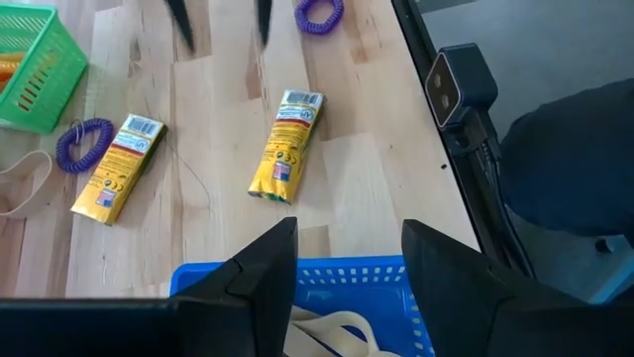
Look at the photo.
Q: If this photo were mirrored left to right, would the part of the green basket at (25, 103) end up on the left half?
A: no
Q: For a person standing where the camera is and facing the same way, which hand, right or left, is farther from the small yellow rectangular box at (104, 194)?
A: right
